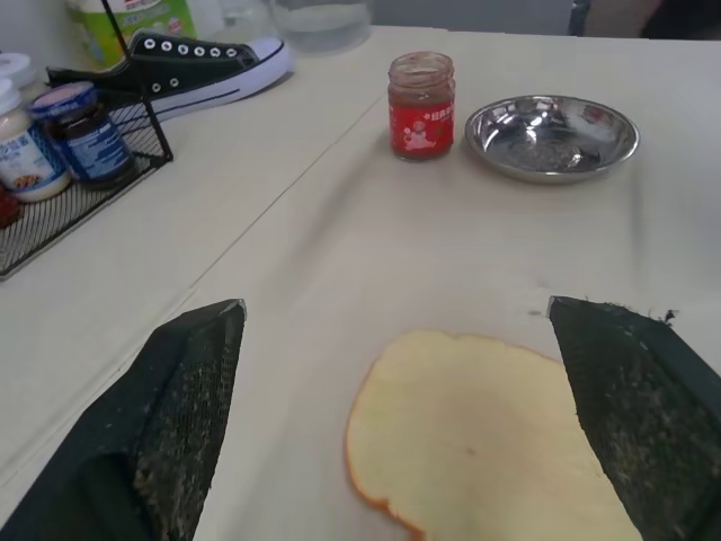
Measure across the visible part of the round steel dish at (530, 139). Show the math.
Real size ≈ 13.6 cm
Opposite edges: (465, 139), (639, 139)
Apparent size = 639 - 465 = 174 px
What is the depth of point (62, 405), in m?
0.26
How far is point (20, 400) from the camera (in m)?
0.27
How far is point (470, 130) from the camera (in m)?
0.39
